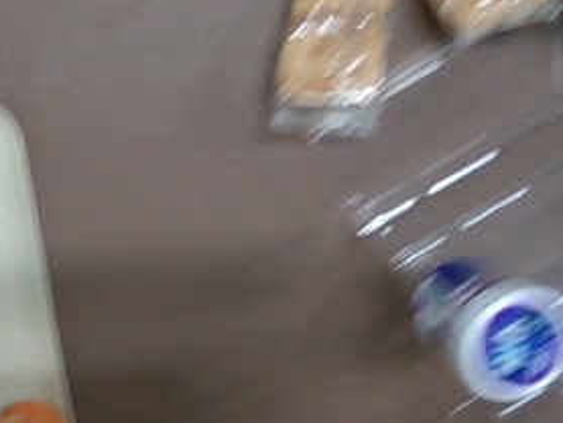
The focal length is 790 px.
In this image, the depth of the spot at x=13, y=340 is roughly 51 cm.
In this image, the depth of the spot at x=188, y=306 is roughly 53 cm.
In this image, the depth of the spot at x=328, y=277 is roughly 54 cm.
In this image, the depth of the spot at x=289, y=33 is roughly 49 cm.
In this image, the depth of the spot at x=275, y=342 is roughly 54 cm.
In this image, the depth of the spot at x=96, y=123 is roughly 50 cm.
